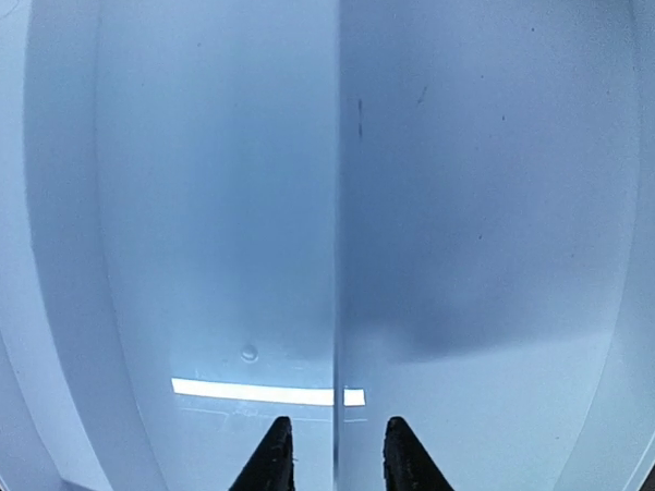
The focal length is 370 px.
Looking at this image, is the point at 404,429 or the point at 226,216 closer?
the point at 404,429

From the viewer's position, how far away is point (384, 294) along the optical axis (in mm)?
107

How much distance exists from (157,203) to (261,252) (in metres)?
0.04

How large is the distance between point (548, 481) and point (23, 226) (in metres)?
0.25

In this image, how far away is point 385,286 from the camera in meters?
0.11

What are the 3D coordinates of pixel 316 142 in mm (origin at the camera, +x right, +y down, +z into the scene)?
(-3, -28, 98)

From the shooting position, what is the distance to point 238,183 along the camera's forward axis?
0.10 meters

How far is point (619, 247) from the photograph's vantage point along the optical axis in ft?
0.32

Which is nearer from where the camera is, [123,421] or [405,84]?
[405,84]

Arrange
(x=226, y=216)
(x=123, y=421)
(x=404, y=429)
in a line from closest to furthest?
(x=404, y=429) < (x=226, y=216) < (x=123, y=421)

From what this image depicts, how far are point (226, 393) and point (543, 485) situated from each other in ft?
0.48

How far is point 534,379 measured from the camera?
0.11 m

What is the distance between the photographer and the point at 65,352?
0.391 ft

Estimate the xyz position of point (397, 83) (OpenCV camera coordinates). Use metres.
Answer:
(0.019, -0.044, 0.092)

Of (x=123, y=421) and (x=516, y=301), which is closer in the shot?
(x=516, y=301)

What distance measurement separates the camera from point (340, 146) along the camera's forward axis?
97mm

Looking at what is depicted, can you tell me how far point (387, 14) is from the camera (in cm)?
8.7

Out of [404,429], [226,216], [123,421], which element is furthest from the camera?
[123,421]

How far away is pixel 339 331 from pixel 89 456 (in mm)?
148

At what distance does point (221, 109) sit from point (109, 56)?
46 mm

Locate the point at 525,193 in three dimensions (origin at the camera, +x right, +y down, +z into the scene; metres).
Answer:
(0.058, -0.015, 0.097)

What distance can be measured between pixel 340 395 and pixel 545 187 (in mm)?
93

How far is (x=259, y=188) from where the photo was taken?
102mm
